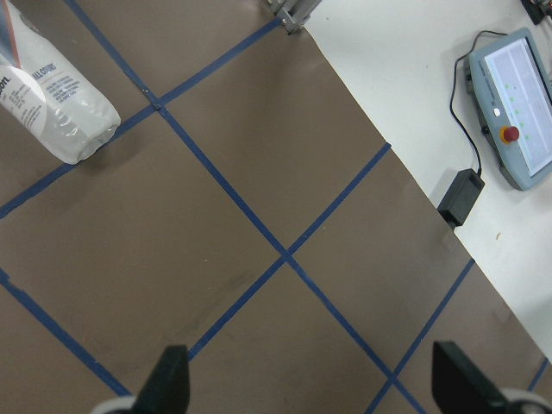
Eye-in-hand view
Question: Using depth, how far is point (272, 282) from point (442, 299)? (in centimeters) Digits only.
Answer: 28.1

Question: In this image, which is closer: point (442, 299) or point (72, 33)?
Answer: point (72, 33)

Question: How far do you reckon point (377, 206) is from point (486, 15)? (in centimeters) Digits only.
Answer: 50.4

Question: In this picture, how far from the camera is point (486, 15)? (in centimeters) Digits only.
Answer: 78.2

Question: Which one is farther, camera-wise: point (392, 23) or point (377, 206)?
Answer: point (392, 23)

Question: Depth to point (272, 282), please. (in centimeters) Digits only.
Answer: 50.6

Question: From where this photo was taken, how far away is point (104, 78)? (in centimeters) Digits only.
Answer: 45.1

